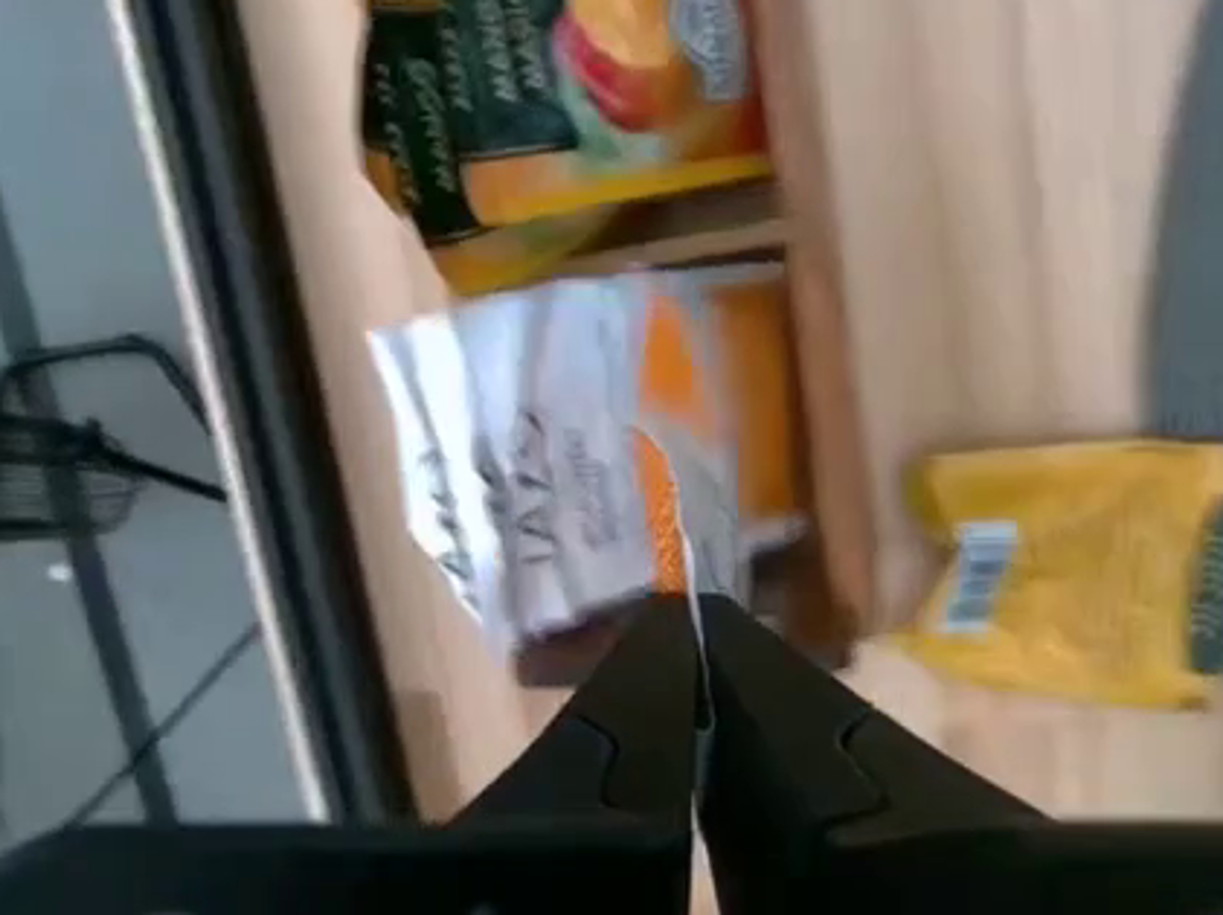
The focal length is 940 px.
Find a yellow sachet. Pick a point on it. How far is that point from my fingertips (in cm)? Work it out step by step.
Where the fingertips would meet: at (693, 643), depth: about 11.0 cm
Yellow sachet: at (1099, 530), depth: about 20.5 cm
Forward = object depth - fingertip depth = 20.5 - 11.0 = 9.5 cm
Right of the fingertips: about 9.8 cm
Down from the fingertips: about -0.8 cm
Total distance = sqrt(forward^2 + right^2 + down^2) = sqrt(9.5^2 + 9.8^2 + (-0.8)^2) = 13.7 cm
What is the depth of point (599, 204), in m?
0.18
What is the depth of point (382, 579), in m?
0.27
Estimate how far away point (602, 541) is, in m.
0.18
